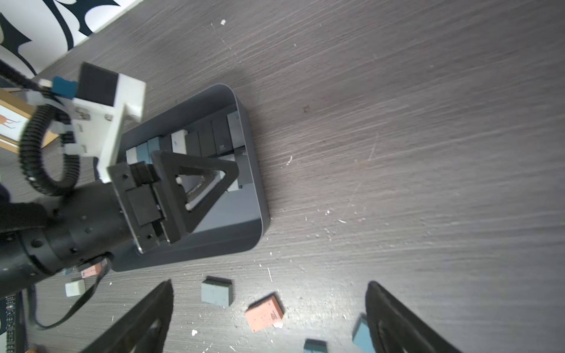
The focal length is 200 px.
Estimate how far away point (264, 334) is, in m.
0.255
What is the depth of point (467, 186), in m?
0.183
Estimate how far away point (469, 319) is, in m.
0.180
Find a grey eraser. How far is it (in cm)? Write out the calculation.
Location: (216, 291)
Endpoints: (215, 304), (218, 282)
Size in pixels = √((218 - 215)² + (304 - 282)²) = 22 px
Physical size ≈ 2.9 cm
Distance = focal length · physical size / size in pixels = 200 · 2.9 / 22 = 26.4 cm
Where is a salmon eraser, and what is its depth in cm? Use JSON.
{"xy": [265, 314], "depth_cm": 24.5}
